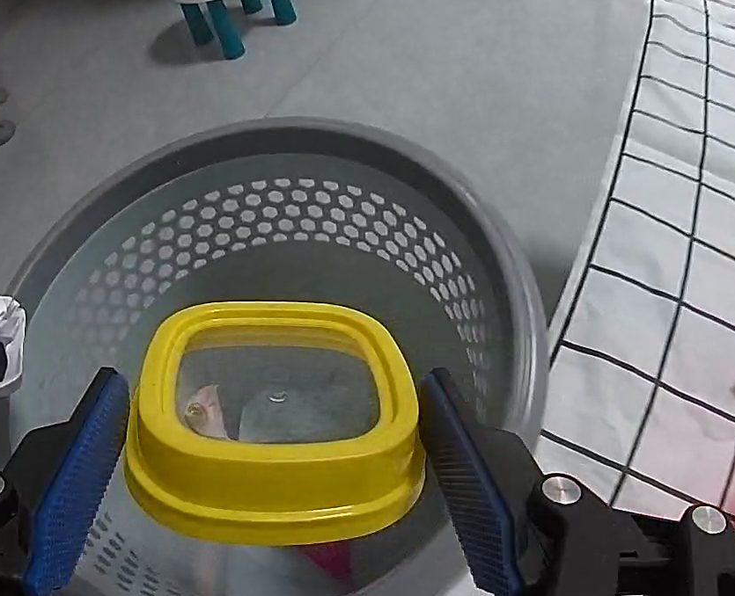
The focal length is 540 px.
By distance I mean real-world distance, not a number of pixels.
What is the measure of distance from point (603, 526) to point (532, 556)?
1.2 centimetres

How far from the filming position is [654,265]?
0.222 metres

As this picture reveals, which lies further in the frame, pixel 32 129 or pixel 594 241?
pixel 32 129

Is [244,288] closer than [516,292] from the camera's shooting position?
No

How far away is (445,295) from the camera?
294mm

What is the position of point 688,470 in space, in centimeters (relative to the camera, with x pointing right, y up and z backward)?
(12.9, -6.9, -17.8)

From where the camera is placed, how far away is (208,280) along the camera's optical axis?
35.1cm

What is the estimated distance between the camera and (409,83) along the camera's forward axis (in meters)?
0.996

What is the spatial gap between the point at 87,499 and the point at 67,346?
23.0cm

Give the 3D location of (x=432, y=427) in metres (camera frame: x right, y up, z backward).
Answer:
(0.014, -0.027, -0.110)

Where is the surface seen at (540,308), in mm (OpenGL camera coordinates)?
(67, -5, -201)

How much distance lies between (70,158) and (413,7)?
2.850 ft

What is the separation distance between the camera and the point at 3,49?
4.898 ft

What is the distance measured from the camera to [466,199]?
22.9cm

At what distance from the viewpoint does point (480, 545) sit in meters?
0.083

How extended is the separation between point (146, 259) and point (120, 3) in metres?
1.621

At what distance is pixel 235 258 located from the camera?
34.8cm

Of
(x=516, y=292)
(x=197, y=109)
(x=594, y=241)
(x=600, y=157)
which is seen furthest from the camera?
(x=197, y=109)

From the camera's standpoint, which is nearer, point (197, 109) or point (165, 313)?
point (165, 313)

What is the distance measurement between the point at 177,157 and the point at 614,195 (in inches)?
9.13

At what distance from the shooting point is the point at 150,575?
0.236 meters

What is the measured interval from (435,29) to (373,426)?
1158mm

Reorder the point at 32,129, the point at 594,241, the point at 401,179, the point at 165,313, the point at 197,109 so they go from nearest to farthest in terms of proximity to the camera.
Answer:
the point at 594,241, the point at 401,179, the point at 165,313, the point at 197,109, the point at 32,129
